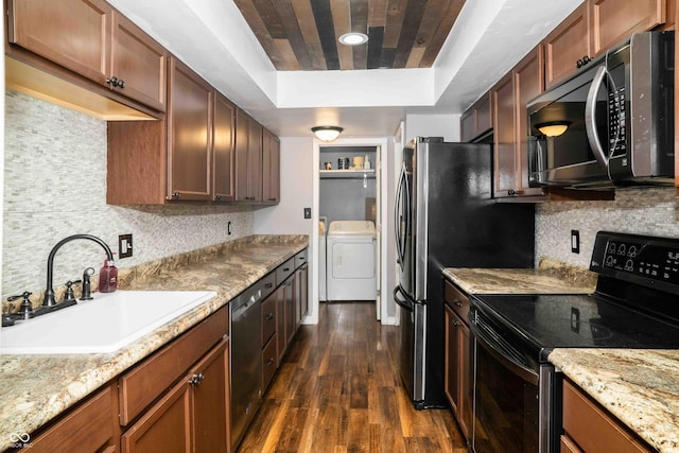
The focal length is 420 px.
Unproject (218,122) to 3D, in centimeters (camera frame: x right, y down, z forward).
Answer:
(-74, -64, 259)

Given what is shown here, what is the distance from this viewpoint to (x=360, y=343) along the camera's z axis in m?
3.84

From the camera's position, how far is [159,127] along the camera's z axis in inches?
75.6

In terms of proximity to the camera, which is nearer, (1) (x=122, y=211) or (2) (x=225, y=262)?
(1) (x=122, y=211)

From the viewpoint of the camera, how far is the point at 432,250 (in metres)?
2.54

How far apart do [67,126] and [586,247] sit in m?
2.40

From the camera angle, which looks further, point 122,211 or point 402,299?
point 402,299

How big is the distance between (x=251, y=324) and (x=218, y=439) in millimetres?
633

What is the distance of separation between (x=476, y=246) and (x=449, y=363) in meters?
0.70

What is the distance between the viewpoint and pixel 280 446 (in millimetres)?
2186

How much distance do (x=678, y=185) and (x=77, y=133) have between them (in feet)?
6.89

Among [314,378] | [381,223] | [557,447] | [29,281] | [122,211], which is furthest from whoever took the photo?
[381,223]

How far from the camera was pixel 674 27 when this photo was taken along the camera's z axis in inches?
44.8

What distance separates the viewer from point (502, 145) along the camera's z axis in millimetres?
2359

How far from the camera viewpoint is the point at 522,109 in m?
2.13

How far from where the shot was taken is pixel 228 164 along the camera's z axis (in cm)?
278

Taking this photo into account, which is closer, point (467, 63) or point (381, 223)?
point (467, 63)

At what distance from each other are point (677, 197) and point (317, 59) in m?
2.10

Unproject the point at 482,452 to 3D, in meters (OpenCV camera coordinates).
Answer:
(0.60, 0.94, 1.77)

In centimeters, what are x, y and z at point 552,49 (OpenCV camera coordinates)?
(92, -77, 184)

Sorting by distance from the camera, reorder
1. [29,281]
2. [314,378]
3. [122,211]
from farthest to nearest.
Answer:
1. [314,378]
2. [122,211]
3. [29,281]

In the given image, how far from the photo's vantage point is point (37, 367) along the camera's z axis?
39.3 inches

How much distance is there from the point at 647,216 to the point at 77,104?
2.30m
